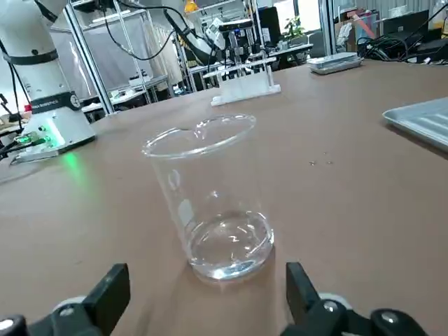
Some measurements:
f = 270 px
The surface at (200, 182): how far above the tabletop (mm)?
It's 66 mm up.
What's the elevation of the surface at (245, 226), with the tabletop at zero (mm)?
Its height is 17 mm.
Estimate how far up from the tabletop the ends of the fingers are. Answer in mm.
The tips are 35 mm up.
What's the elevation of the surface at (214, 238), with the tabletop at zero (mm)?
It's 17 mm up.
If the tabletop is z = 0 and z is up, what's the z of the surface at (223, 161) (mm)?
It's 75 mm up.
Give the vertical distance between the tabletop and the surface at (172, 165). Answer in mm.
Its height is 84 mm.
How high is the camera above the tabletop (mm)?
It's 141 mm up.
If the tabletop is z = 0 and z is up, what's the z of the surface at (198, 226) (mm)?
It's 29 mm up.
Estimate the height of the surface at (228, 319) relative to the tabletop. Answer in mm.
It's 0 mm up.
